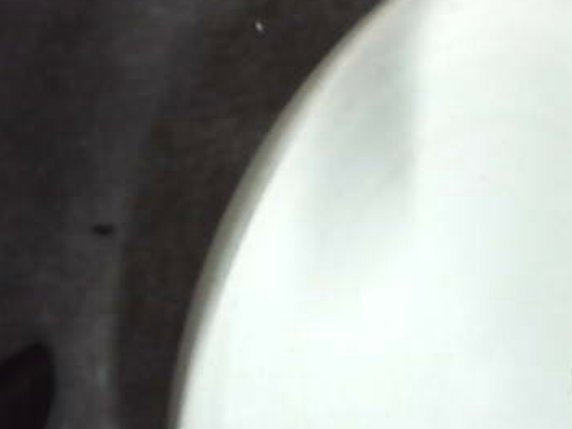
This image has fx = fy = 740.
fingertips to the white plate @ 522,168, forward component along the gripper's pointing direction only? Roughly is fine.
Roughly 7 centimeters
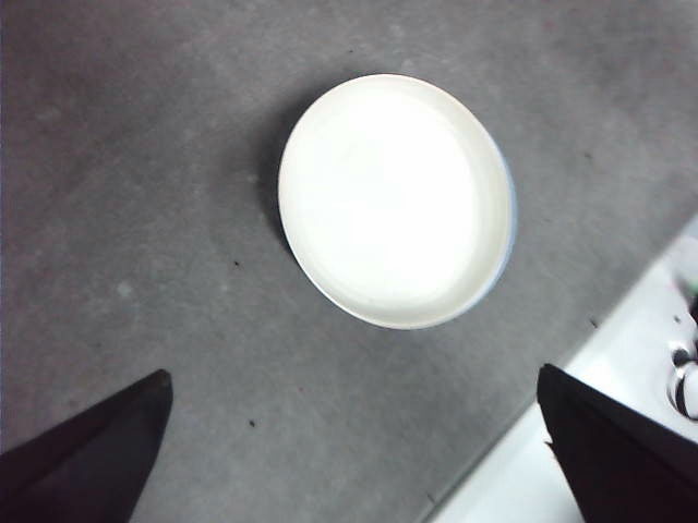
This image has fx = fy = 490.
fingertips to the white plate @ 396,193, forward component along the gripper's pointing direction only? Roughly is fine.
Roughly 30 centimeters
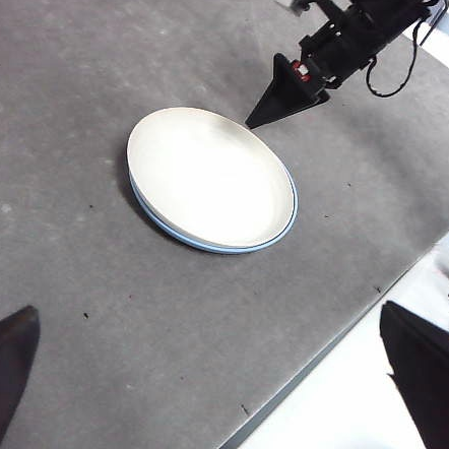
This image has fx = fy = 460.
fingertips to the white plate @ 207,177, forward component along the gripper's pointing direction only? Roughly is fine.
Roughly 41 centimeters
